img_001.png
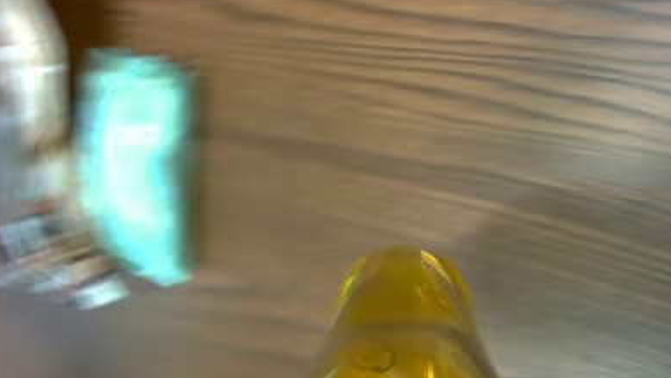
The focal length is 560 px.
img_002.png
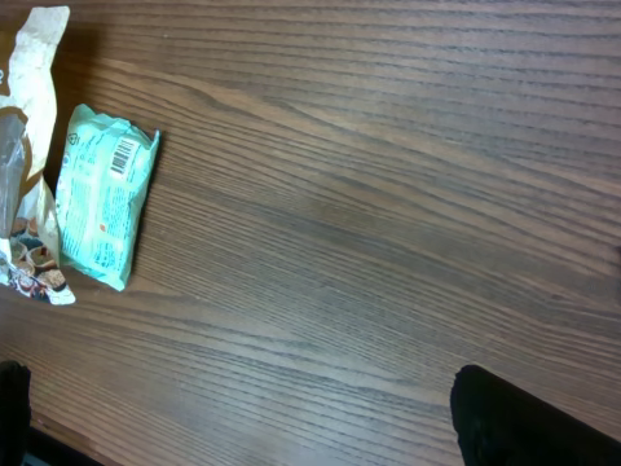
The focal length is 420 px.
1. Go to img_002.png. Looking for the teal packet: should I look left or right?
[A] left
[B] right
[A]
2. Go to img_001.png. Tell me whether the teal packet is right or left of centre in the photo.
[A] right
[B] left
[B]
